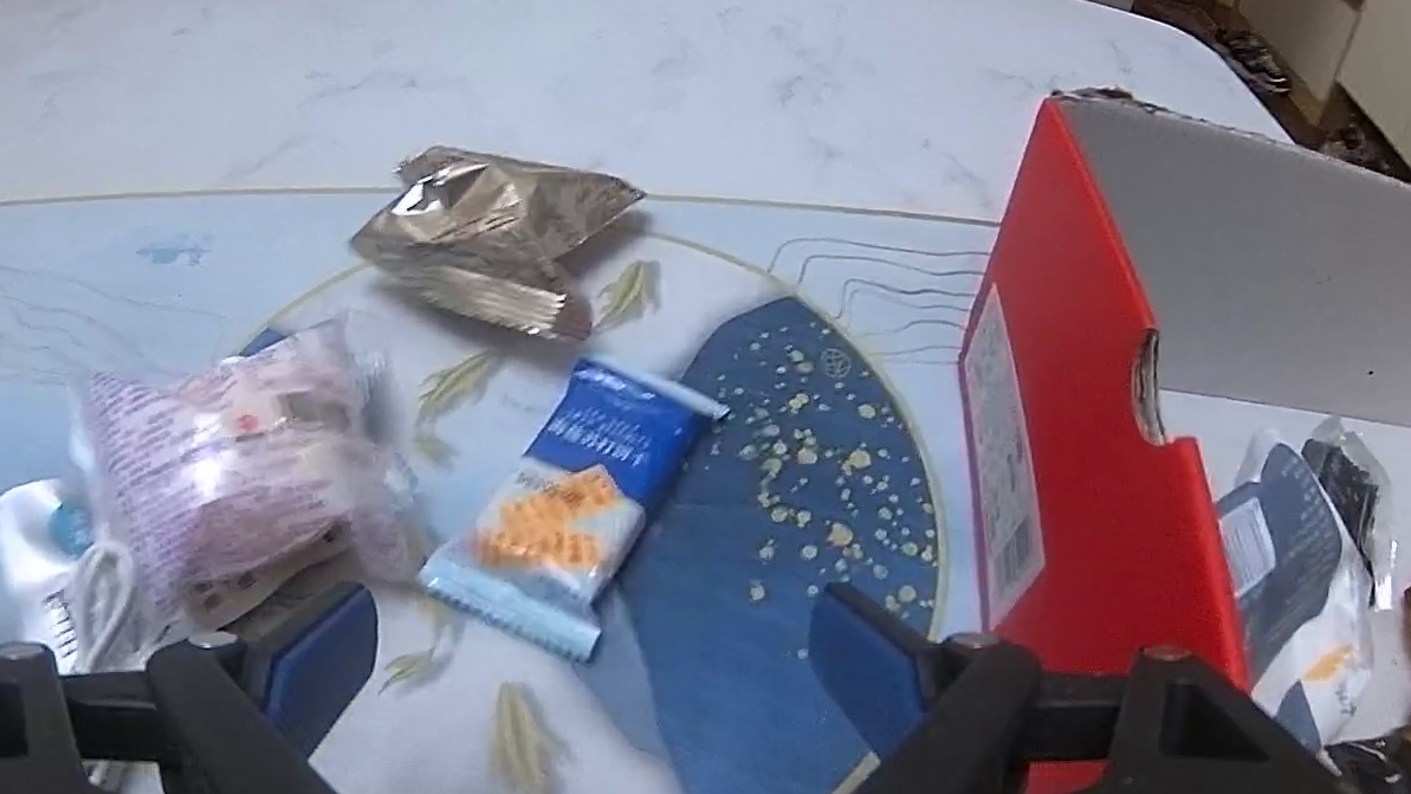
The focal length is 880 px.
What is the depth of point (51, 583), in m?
0.21
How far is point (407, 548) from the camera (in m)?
0.25
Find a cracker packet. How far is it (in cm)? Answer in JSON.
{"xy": [570, 505], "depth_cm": 24.0}
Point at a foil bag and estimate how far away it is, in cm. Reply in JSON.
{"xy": [486, 247], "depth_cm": 27.6}
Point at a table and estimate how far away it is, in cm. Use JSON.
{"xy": [497, 58], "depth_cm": 43.2}
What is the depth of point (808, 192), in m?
0.35
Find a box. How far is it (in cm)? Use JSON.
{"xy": [1080, 437], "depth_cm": 17.9}
